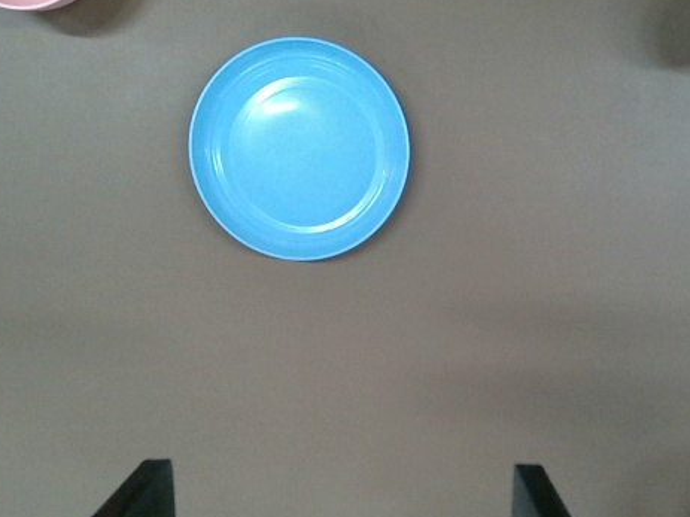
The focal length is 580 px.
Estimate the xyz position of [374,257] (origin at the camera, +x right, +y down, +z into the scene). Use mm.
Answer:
(30, -1, 564)

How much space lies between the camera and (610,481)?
59.4cm

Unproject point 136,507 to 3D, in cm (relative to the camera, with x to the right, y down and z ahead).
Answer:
(-4.6, 5.5, 13.0)

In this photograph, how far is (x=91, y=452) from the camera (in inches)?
24.29

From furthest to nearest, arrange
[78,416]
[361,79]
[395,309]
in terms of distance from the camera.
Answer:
[78,416], [395,309], [361,79]

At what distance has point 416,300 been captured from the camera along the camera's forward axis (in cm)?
56.9

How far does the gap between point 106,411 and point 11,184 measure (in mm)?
243

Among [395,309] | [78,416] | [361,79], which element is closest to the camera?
[361,79]

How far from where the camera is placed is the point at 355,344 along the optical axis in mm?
580

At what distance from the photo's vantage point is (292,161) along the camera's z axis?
1.791ft

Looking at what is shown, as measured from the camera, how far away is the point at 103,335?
1.945ft

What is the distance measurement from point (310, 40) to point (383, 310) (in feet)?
0.853

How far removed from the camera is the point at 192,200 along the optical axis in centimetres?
56.4

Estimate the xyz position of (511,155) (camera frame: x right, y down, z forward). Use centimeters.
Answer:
(15.9, -9.8, 53.9)

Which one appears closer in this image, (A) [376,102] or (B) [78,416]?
(A) [376,102]

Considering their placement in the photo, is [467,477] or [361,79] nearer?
[361,79]

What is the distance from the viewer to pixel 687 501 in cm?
59.4

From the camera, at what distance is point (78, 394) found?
606 millimetres

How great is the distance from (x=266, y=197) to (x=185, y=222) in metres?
0.084

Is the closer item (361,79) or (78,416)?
(361,79)

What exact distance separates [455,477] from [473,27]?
451mm

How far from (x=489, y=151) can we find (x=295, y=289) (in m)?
0.230

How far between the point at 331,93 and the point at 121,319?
304mm
